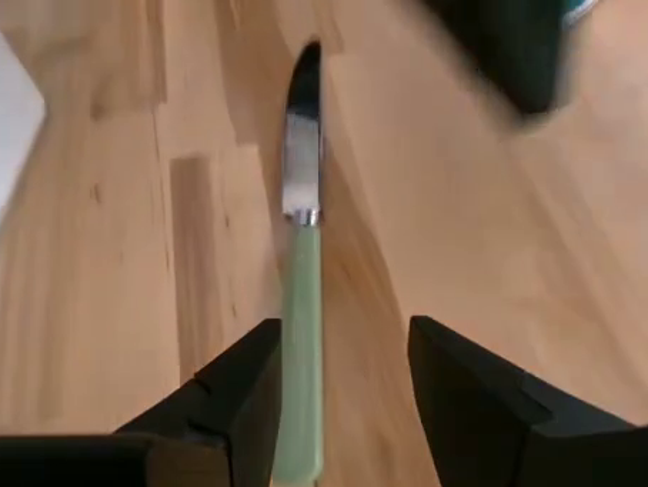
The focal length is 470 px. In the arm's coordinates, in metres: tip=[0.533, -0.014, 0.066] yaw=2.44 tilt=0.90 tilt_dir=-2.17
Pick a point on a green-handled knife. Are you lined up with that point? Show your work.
Green-handled knife: at (300, 442)
Spot straight below the gripper: (358, 403)
Offset right in the picture ≈ -0.021 m
Offset up in the picture ≈ -0.014 m
Picture right, in the arm's axes = (cos(yaw), sin(yaw)) = (cos(2.44), sin(2.44)) = (-0.764, 0.645)
Picture up, in the arm's axes = (-sin(yaw), cos(yaw)) = (-0.645, -0.764)
Move = offset right × picture right + offset up × picture up = -0.021 × (-0.764, 0.645) + (-0.014) × (-0.645, -0.764) = (0.025, -0.003) m
New position = tip + move = (0.533, -0.014) + (0.025, -0.003) = (0.558, -0.017) m
Length of the move = √(0.025² + (-0.003)²) = 0.025 m
Lined up (within 0.02 m)? 0.025 ≥ 0.02, so no
